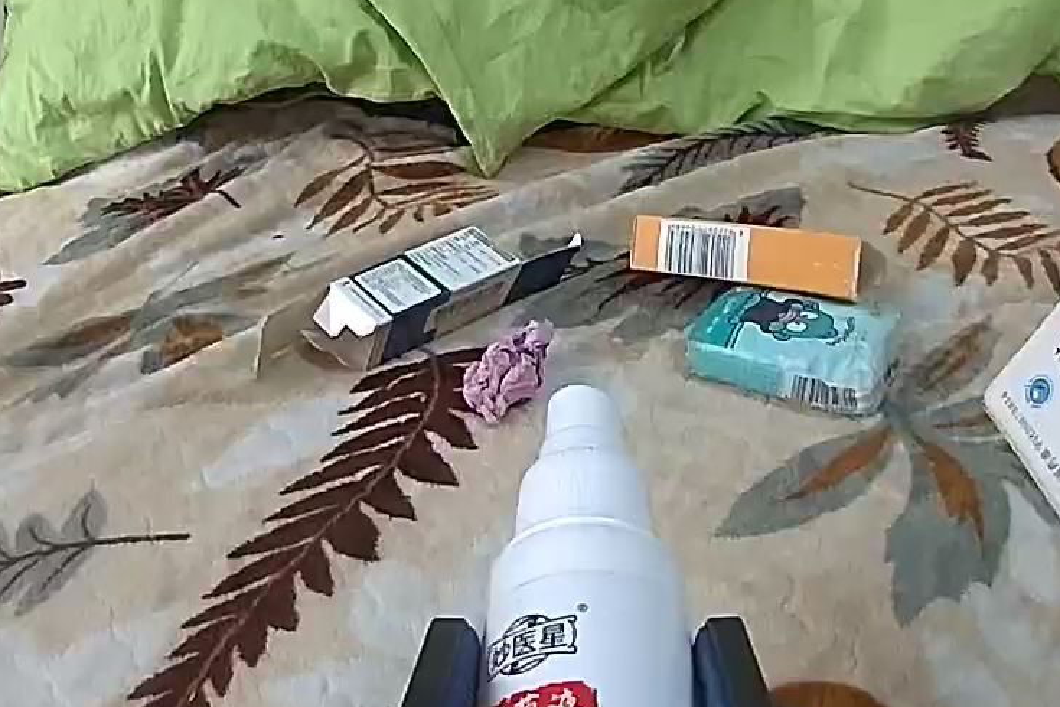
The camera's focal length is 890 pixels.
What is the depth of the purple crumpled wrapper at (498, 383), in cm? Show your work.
Physical size ≈ 3.9 cm
Opposite edges: (470, 407), (551, 340)
Size in pixels = √((551 - 470)² + (407 - 340)²) = 105 px
Depth = focal length × physical size / size in pixels = 890 × 3.9 / 105 = 33.1 cm
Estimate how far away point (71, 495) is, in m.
0.294
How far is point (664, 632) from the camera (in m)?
0.111
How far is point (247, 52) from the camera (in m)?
0.506
